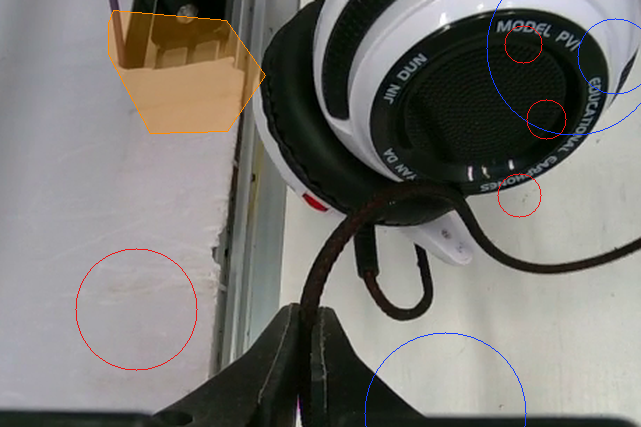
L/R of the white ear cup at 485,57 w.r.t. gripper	Right
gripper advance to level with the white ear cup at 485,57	1.9 inches
